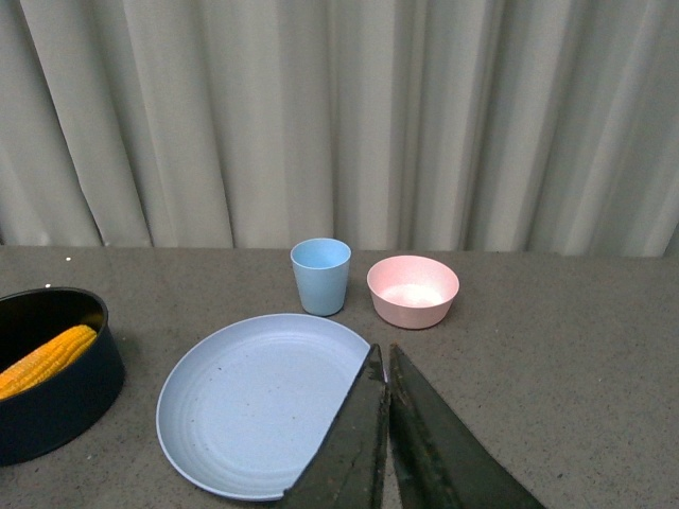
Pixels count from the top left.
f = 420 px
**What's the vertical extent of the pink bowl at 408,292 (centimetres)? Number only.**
4.7

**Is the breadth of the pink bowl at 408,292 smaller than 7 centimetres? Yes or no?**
No.

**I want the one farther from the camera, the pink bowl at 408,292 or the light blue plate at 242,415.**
pink bowl

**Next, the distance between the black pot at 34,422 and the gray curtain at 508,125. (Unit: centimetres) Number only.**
67.4

